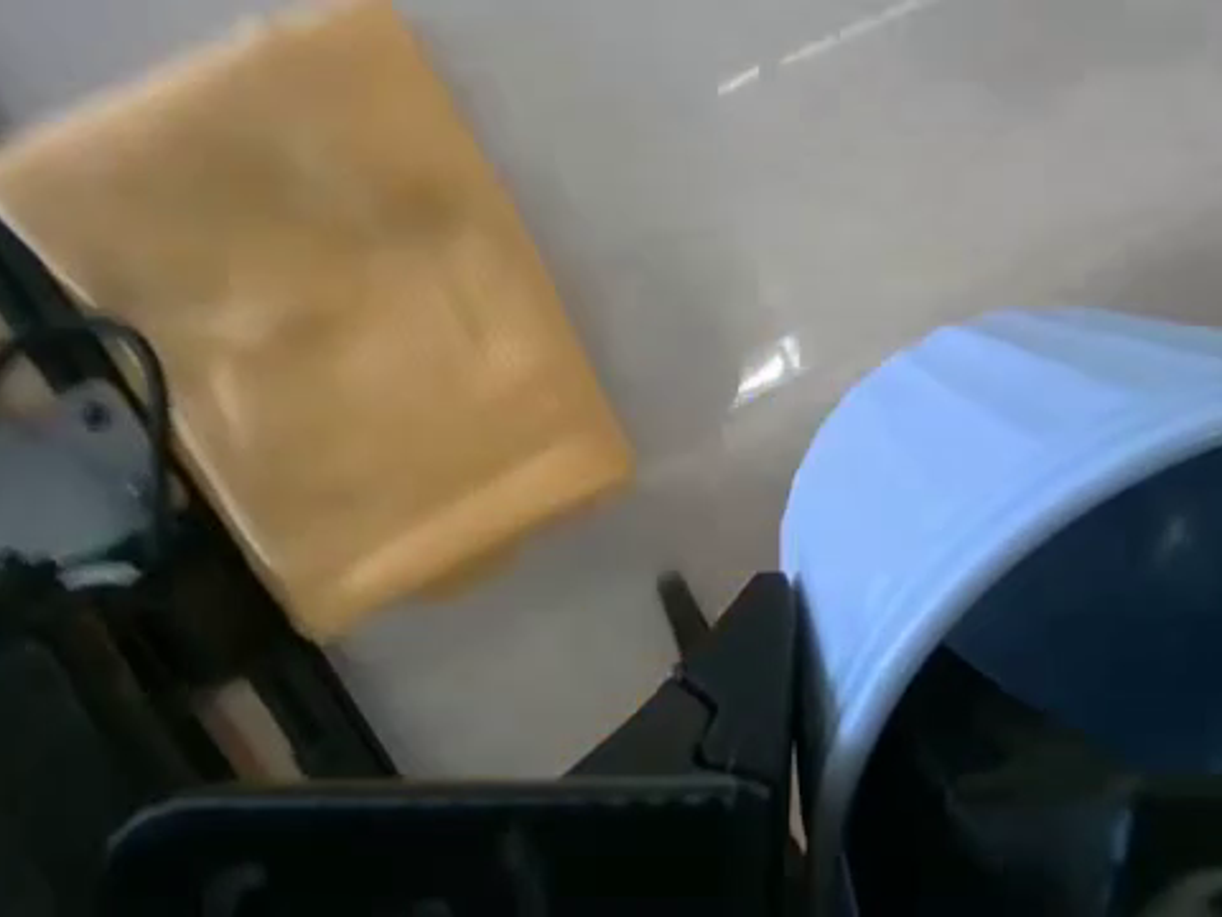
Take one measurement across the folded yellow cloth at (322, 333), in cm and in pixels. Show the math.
Actual size ≈ 20.5 cm
Opposite edges: (168, 64), (461, 577)
Apparent size = sqrt((461 - 168)^2 + (577 - 64)^2) = 591 px
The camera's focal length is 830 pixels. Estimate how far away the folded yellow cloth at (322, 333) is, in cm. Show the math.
Distance from the camera = focal length * actual size / apparent size = 830 * 20.5 / 591 = 28.8 cm
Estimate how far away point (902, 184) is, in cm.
37.1
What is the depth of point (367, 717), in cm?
35.7
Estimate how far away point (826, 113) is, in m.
0.36
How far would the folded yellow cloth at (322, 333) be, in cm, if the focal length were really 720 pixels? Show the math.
Distance from the camera = focal length * actual size / apparent size = 720 * 20.5 / 591 = 25.0 cm
